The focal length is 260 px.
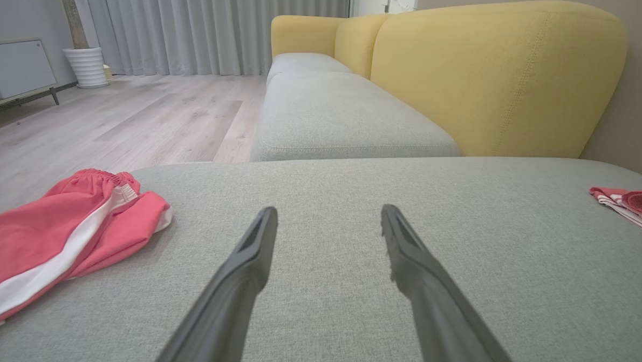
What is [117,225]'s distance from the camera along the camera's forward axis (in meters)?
0.275

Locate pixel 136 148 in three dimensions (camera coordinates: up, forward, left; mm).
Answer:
(170, 1406, 980)

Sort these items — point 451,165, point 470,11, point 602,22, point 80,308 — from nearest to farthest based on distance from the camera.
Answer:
point 80,308 → point 451,165 → point 602,22 → point 470,11

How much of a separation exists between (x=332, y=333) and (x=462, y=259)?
0.511 ft

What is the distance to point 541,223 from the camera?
0.316 meters

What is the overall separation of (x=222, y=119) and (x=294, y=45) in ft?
4.169

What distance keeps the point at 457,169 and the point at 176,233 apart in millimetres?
437

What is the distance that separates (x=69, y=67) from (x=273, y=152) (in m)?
3.321

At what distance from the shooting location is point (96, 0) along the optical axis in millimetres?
2973

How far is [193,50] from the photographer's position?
11.021ft

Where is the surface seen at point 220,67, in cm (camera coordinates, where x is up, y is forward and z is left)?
(147.0, 348.3, 130.6)

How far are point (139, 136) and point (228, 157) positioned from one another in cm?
63.7

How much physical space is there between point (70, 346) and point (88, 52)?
3445 mm

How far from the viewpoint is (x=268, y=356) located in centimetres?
18.9

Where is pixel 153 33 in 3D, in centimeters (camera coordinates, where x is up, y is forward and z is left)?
(178.0, 320.0, 201.7)

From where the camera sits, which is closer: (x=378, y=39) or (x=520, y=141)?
(x=520, y=141)

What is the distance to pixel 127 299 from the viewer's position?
0.227m

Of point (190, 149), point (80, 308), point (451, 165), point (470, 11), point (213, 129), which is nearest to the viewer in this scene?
point (80, 308)

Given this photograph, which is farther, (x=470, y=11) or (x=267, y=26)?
(x=267, y=26)

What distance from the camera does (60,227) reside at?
26.5cm

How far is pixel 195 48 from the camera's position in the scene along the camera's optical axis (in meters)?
3.340

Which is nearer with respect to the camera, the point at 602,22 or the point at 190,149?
the point at 602,22

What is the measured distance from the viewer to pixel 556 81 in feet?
1.871
